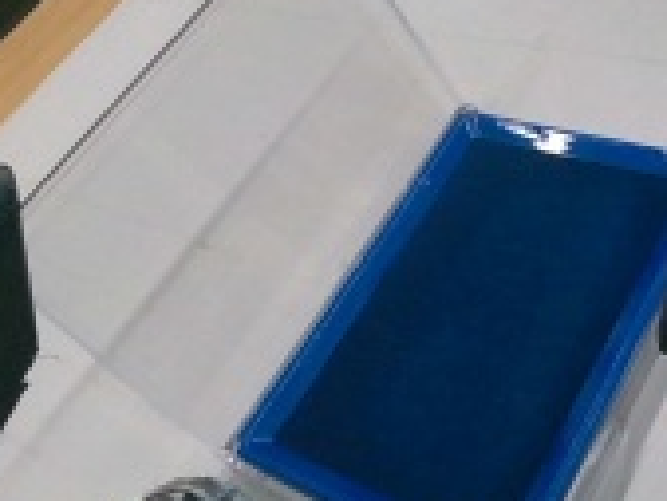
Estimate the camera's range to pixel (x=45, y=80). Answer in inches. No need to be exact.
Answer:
Looks like 16 inches.
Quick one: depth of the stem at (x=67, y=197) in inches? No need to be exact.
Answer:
The camera can't see the stem from here.
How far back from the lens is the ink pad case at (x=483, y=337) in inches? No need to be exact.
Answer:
The camera is 9 inches from the ink pad case at (x=483, y=337).
